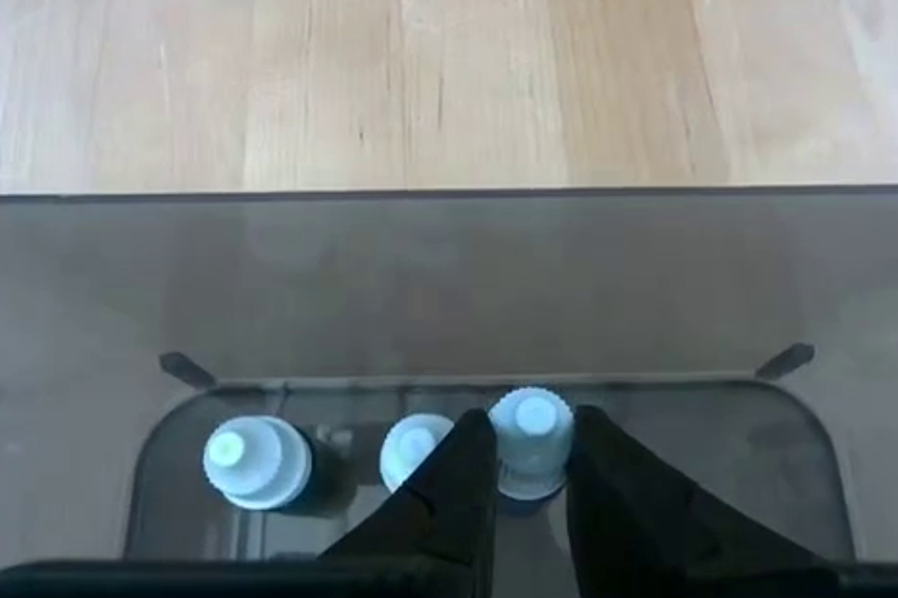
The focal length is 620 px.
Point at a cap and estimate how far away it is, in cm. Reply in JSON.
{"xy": [258, 452], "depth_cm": 11.7}
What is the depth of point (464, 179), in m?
0.18
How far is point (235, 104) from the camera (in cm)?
19.1
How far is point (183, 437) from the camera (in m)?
0.16
